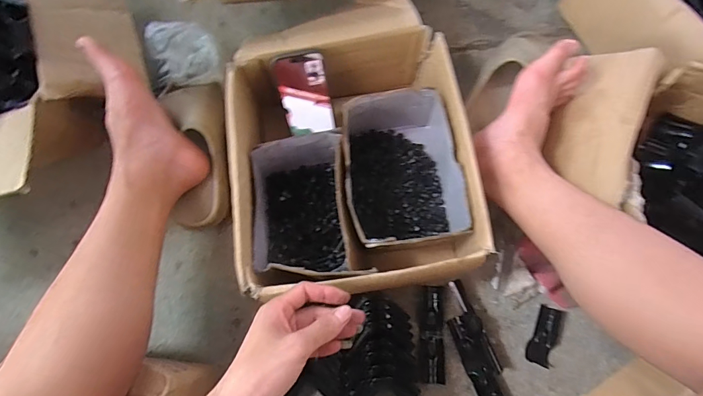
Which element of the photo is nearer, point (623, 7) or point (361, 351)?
point (361, 351)

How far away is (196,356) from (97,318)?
18.4cm

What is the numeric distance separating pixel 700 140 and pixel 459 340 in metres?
0.457

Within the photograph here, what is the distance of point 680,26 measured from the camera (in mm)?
520

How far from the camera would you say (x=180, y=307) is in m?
0.551

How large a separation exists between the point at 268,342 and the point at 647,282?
35.5 centimetres

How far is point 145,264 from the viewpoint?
1.508 ft

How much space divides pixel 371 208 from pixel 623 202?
12.70 inches

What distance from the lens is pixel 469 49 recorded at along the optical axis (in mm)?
655

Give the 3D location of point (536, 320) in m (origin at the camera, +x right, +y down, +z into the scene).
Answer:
(0.265, 0.176, 0.527)

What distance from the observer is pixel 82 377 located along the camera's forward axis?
14.20 inches

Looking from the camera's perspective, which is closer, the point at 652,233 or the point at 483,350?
the point at 652,233

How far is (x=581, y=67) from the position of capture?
19.46 inches

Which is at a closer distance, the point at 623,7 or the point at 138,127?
the point at 138,127

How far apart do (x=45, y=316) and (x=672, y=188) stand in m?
0.810

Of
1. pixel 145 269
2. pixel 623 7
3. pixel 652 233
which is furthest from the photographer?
pixel 623 7

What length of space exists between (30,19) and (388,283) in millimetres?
591

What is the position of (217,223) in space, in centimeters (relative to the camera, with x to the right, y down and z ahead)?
(-20.2, 3.8, 56.3)

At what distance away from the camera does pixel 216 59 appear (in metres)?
0.562

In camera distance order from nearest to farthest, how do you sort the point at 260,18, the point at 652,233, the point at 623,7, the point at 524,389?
the point at 652,233, the point at 524,389, the point at 623,7, the point at 260,18

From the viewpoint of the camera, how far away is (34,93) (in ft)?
1.606

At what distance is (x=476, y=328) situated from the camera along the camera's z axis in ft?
1.701

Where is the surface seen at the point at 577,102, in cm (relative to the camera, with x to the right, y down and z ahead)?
(33.1, -14.0, 53.2)
